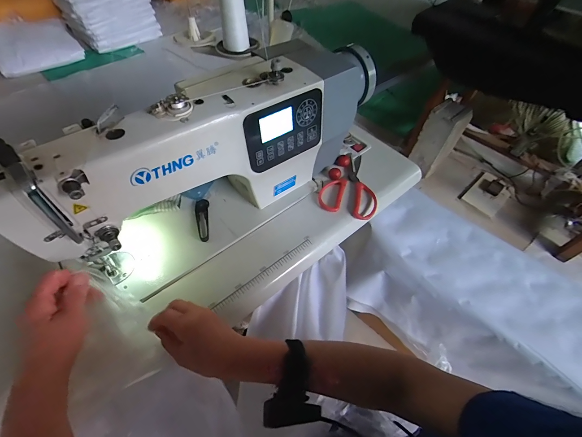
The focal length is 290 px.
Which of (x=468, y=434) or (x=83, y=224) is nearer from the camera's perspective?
(x=468, y=434)

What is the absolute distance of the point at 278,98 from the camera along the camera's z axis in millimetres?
423

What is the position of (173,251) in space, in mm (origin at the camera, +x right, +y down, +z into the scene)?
(-210, 58, 511)

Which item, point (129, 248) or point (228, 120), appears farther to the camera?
point (129, 248)

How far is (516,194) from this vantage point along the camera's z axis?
1506 mm

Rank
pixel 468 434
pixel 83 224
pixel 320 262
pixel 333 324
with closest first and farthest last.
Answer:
pixel 468 434 < pixel 83 224 < pixel 333 324 < pixel 320 262

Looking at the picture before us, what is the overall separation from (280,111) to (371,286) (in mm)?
645

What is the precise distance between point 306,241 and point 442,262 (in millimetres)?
449

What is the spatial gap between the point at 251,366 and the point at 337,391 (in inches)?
4.69

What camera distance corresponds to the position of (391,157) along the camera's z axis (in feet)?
2.271

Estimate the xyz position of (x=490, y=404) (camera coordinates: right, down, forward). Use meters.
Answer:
(0.186, 0.173, 0.267)

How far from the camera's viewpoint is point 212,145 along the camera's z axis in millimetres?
400

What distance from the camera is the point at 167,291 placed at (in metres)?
0.472

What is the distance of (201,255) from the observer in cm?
50.9

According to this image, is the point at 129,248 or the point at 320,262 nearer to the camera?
the point at 129,248

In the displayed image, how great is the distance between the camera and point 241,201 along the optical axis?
1.936 feet

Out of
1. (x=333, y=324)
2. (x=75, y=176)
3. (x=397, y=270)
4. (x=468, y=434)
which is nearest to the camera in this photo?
(x=468, y=434)

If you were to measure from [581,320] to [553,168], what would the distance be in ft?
3.365

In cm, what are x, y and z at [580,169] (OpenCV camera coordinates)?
(147.3, -25.0, 145.0)

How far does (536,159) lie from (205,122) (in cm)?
168.2

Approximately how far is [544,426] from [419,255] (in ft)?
1.897

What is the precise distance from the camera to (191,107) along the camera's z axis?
39.0 centimetres

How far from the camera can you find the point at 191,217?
0.548 meters
